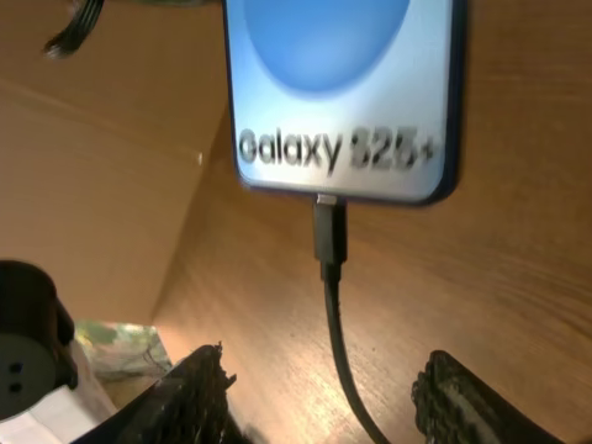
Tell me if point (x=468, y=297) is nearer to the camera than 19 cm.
no
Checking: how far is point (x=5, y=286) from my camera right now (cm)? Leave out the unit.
26.3
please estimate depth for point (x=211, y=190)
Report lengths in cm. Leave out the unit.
82.5
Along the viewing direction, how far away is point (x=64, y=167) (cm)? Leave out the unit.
77.0
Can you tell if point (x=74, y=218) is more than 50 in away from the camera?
no
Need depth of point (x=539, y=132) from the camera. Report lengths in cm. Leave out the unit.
31.1
